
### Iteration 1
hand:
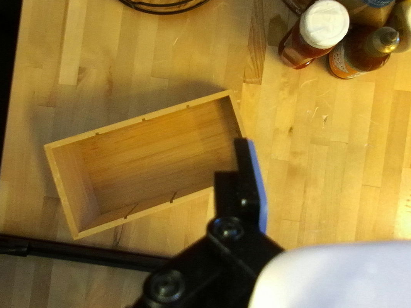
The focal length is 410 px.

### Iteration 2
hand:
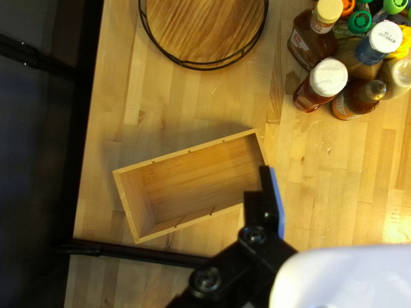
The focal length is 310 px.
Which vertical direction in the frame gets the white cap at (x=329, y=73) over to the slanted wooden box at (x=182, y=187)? Down.
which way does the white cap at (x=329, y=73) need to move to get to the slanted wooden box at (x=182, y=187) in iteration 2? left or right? Left.
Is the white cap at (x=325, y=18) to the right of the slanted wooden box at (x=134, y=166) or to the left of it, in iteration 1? Right.
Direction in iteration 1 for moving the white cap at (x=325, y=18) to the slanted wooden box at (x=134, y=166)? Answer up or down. Down.
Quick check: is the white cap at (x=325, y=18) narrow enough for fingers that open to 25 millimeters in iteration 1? No.
